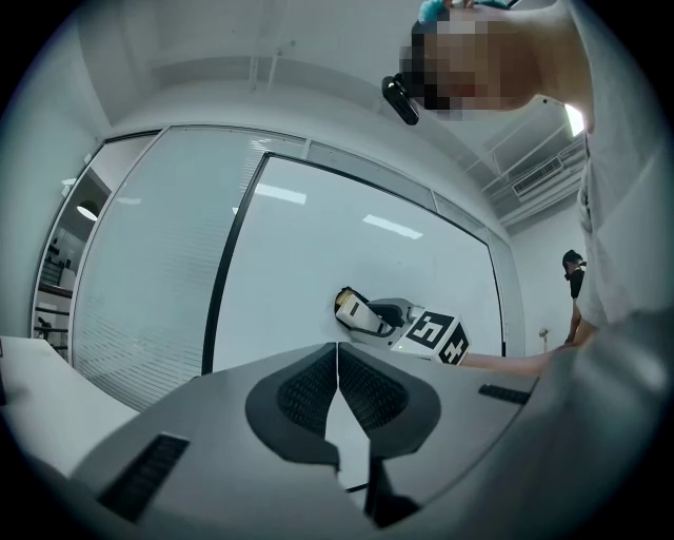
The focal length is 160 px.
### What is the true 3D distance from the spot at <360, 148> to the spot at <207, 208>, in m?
about 1.094 metres

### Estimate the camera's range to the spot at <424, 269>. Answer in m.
about 0.450 metres

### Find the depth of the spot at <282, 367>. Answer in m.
about 0.072 metres

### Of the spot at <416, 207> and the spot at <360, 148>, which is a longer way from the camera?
the spot at <360, 148>

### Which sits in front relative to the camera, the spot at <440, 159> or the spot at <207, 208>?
the spot at <207, 208>

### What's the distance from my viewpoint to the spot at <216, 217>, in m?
about 0.581 metres

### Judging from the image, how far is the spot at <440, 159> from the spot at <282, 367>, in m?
about 2.398 metres

